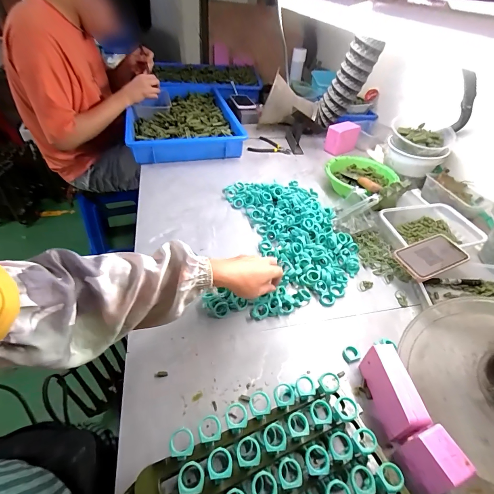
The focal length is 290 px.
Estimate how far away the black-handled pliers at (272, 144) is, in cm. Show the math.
Opposite edges: (246, 149), (291, 151)
Physical size across the line of sight ~ 16.3 cm
Size in the image = sqrt((291 - 246)**2 + (151 - 149)**2) = 45 px
Depth = focal length * physical size / size in the image = 290 * 16.3 / 45 = 105.0 cm
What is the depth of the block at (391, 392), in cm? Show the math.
Opposite edges: (369, 348), (412, 434)
Physical size across the line of sight ~ 13.4 cm
Size in the image = sqrt((412 - 369)**2 + (434 - 348)**2) = 96 px
Depth = focal length * physical size / size in the image = 290 * 13.4 / 96 = 40.5 cm
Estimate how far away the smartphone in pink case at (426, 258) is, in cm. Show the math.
Opposite edges: (393, 253), (469, 259)
Physical size across the line of sight ~ 15.6 cm
Size in the image = sqrt((469 - 393)**2 + (259 - 253)**2) = 76 px
Depth = focal length * physical size / size in the image = 290 * 15.6 / 76 = 59.5 cm
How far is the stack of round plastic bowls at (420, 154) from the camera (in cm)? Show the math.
Opposite edges: (387, 139), (450, 151)
Physical size across the line of sight ~ 19.1 cm
Size in the image = sqrt((450 - 387)**2 + (151 - 139)**2) = 64 px
Depth = focal length * physical size / size in the image = 290 * 19.1 / 64 = 86.5 cm
